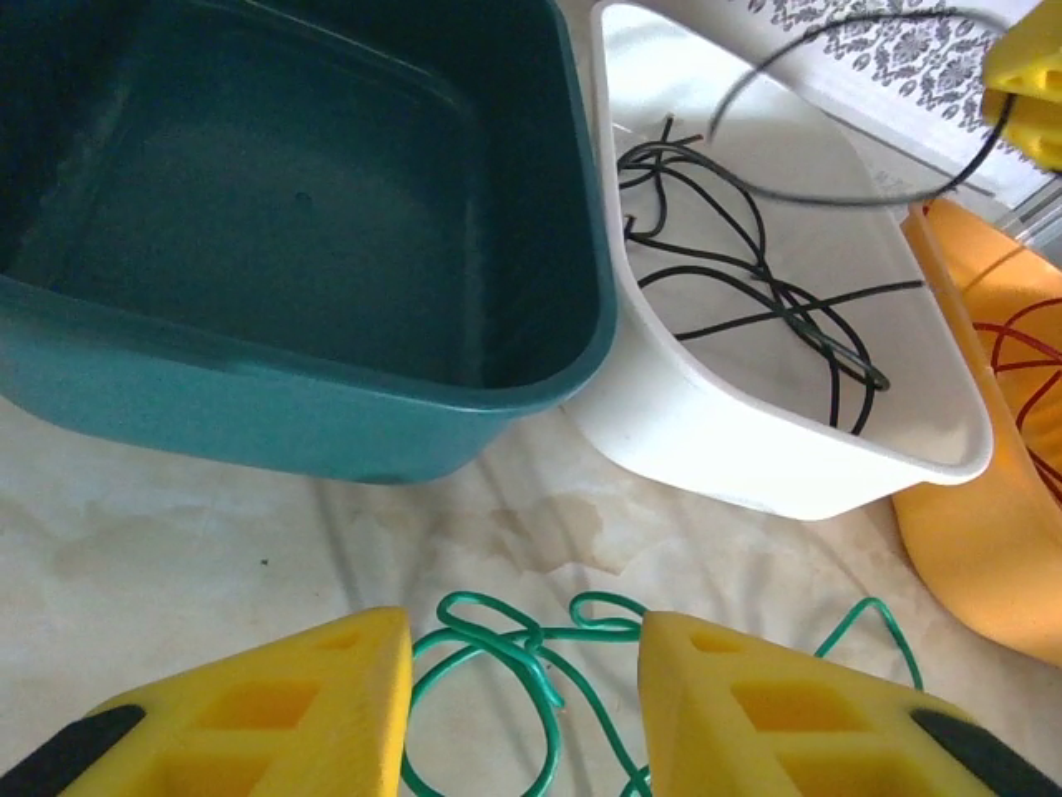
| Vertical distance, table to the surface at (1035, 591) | 4 centimeters. |
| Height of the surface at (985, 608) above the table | 2 centimeters. |
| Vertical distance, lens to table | 17 centimeters. |
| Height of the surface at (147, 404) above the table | 4 centimeters. |
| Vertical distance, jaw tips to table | 8 centimeters. |
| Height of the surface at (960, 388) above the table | 6 centimeters. |
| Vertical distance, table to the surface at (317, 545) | 0 centimeters. |
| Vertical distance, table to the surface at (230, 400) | 5 centimeters. |
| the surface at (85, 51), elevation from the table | 2 centimeters. |
